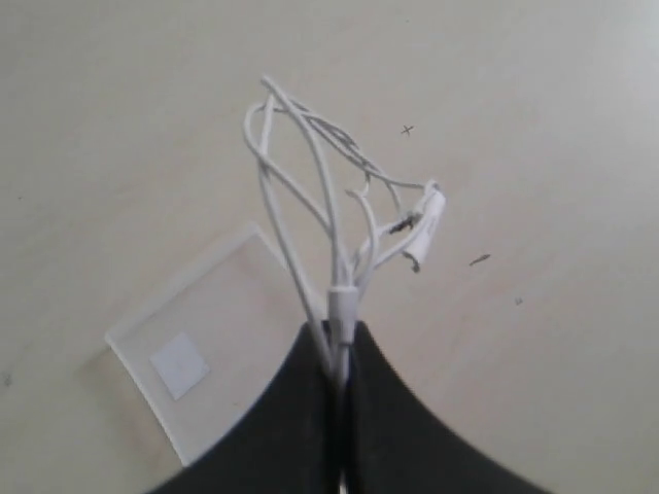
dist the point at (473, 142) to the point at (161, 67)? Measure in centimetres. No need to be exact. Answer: 25cm.
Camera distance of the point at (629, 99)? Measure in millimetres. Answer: 354mm.
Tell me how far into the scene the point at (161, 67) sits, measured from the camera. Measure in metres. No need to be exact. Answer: 0.41m.
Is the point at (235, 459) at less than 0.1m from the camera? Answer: Yep.
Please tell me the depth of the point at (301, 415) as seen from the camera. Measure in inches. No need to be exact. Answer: 3in.
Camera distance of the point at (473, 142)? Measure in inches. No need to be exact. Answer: 14in.
